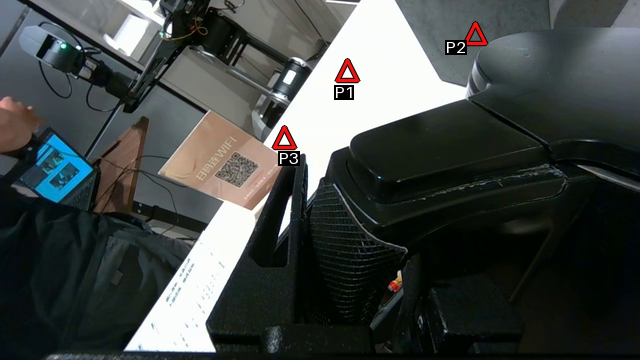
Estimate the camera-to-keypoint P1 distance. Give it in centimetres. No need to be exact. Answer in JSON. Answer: {"value_cm": 52}
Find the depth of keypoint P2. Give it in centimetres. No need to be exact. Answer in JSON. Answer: {"value_cm": 28}
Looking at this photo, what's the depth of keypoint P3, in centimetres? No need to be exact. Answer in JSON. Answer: {"value_cm": 55}
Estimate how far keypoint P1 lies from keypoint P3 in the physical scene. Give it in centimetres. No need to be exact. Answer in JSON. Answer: {"value_cm": 15}
